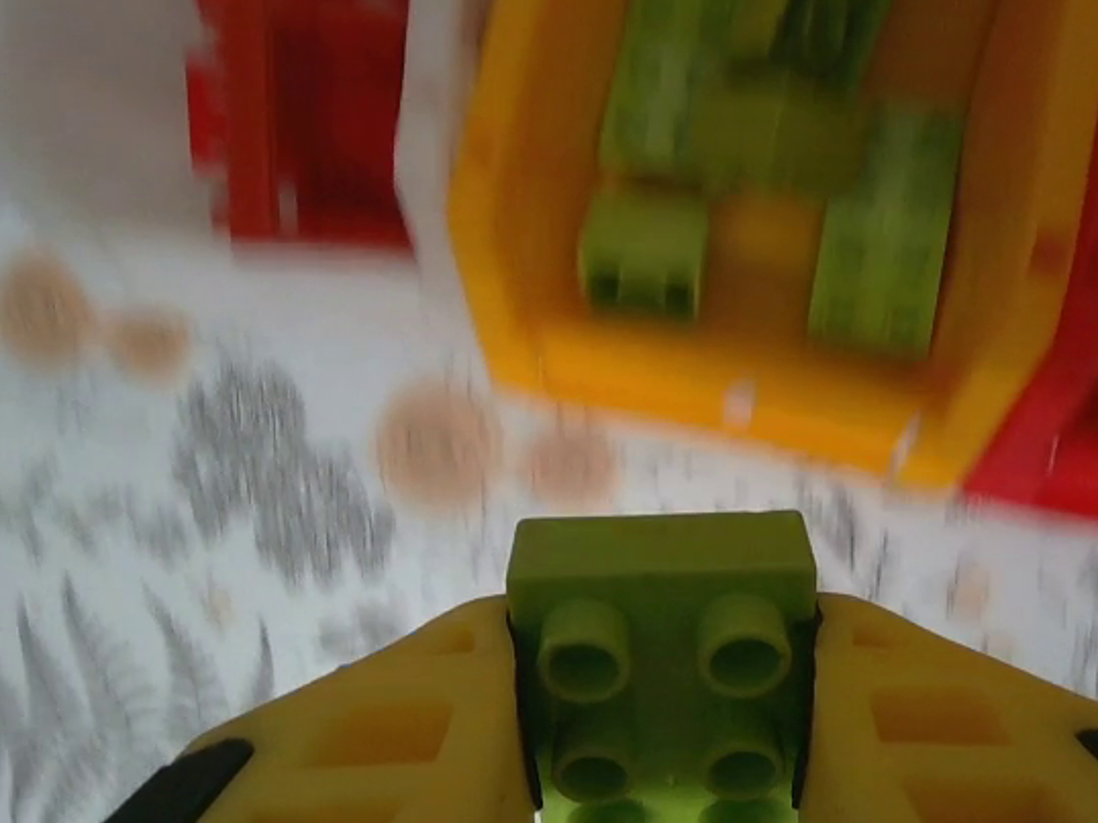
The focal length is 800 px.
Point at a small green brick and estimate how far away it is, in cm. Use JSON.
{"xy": [666, 627], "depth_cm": 8.4}
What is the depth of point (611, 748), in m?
0.086
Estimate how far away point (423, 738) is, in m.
0.069
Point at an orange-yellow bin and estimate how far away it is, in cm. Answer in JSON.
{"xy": [1001, 25], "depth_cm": 20.1}
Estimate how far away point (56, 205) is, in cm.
20.1
